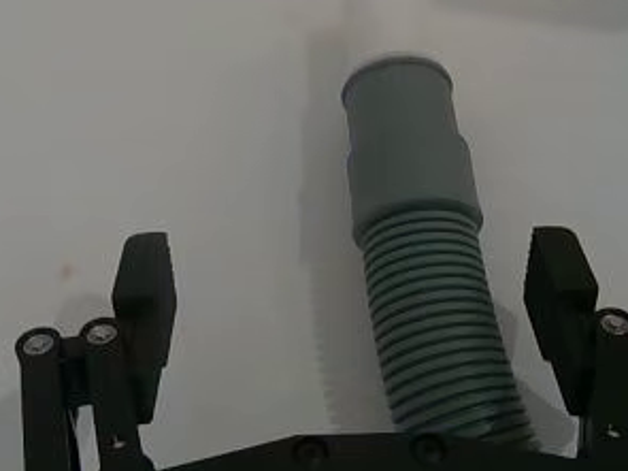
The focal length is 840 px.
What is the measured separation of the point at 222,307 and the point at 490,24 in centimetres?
10.0

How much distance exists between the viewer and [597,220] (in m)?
0.189

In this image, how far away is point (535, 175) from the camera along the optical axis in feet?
0.637

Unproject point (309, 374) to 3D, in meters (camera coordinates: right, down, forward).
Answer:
(-0.001, 0.029, 0.182)

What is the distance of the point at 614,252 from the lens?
0.186 meters

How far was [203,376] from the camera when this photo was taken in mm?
184

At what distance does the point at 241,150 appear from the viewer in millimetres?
208

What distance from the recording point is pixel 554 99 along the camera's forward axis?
20.2 cm

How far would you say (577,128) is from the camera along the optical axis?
198mm

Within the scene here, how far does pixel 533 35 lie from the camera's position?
0.212 m

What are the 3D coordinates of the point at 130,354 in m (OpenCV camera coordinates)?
(-0.032, 0.021, 0.150)

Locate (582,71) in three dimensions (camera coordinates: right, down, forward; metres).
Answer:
(0.067, -0.041, 0.205)

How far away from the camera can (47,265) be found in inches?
8.17
